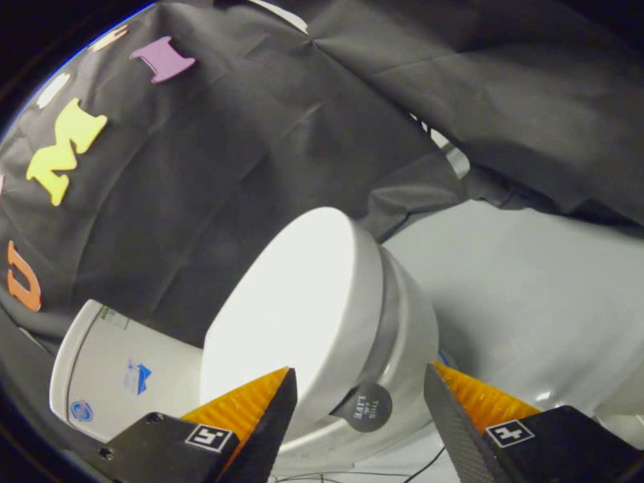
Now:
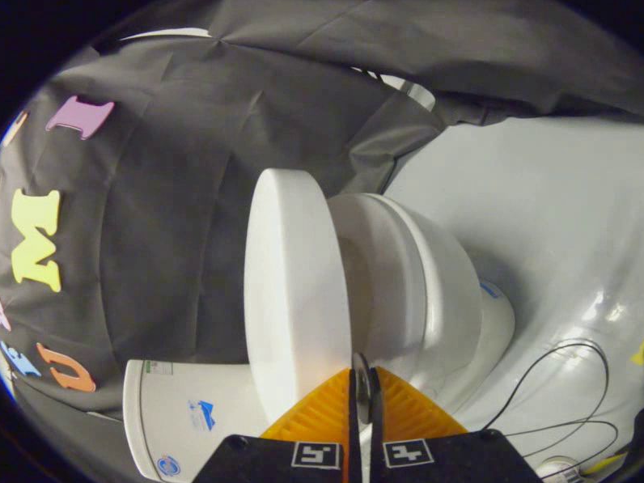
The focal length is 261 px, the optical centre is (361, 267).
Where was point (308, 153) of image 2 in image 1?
[334, 179]
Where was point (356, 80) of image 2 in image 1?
[407, 127]
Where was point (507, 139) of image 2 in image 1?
[519, 229]
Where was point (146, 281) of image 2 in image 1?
[137, 236]
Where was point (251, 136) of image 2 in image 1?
[292, 143]
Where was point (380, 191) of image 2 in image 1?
[382, 239]
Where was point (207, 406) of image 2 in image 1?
[145, 371]
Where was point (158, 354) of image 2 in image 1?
[115, 304]
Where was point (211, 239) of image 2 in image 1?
[212, 223]
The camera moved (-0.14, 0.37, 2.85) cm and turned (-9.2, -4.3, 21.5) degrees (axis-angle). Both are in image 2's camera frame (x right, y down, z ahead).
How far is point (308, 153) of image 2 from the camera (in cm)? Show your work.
In image 1: (334, 179)
Lens distortion: too large to triangulate
Depth ≈ 85.6 cm
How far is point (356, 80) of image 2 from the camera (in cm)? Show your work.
In image 1: (407, 127)
Lens distortion: too large to triangulate
Depth ≈ 68.2 cm
